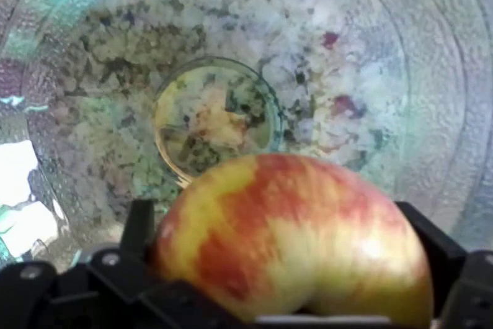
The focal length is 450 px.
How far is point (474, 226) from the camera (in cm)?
20.8
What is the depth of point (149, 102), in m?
0.313
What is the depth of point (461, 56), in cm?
20.1
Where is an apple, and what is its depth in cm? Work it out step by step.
Pixel: (285, 238)
Edges: (157, 231), (421, 244)
Span in the image = √((421 − 157)² + (244 − 231)²) = 264 px
Physical span ≈ 7.2 cm
Distance from the camera = focal length × physical span / span in the image = 450 × 7.2 / 264 = 12.3 cm
